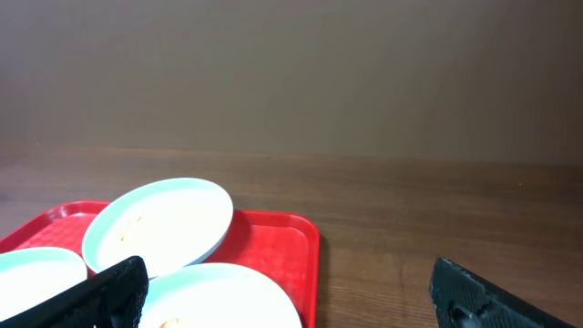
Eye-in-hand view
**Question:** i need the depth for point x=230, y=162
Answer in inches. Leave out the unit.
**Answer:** 23.7

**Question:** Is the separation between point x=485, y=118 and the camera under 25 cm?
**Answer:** Nope

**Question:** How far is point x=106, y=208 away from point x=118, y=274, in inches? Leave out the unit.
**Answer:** 15.0

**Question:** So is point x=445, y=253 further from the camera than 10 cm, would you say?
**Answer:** Yep

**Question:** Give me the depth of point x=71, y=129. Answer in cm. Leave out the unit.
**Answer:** 70.5

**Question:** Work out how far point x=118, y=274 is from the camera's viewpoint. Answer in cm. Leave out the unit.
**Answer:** 8.0

